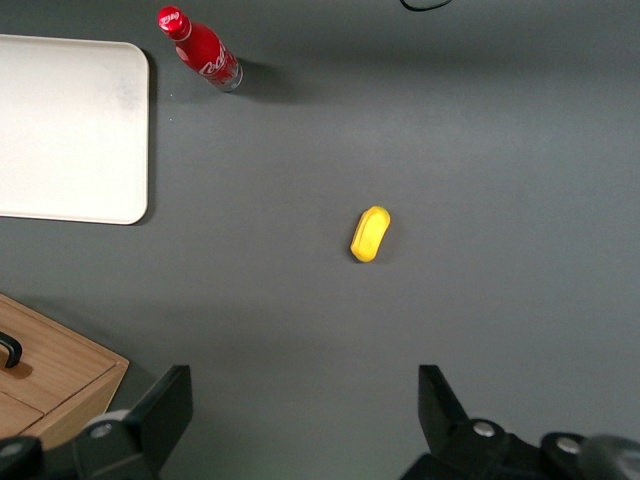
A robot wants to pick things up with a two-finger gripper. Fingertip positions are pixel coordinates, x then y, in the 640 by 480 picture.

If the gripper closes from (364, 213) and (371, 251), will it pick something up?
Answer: No

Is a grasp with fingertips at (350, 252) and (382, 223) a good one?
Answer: No

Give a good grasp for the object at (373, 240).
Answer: [[350, 224], [385, 239]]

